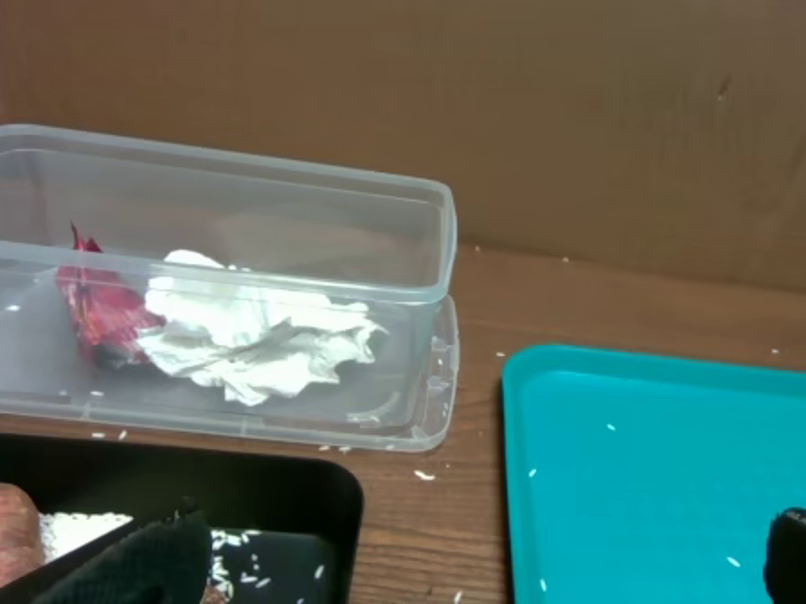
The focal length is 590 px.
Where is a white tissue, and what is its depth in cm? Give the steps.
Location: (259, 342)
Endpoints: (145, 334), (372, 359)
Size in the image = sqrt((372 - 145)**2 + (359 - 334)**2) = 228 px
Physical size ~ 12.7 cm
Distance from the camera = focal length * physical size / size in the image = 590 * 12.7 / 228 = 32.9 cm
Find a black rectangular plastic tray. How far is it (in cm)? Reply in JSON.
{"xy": [292, 497], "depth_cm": 26.8}
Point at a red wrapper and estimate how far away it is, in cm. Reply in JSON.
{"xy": [112, 315], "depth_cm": 30.8}
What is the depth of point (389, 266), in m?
0.48
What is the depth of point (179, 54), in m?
0.54
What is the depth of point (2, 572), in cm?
21.5
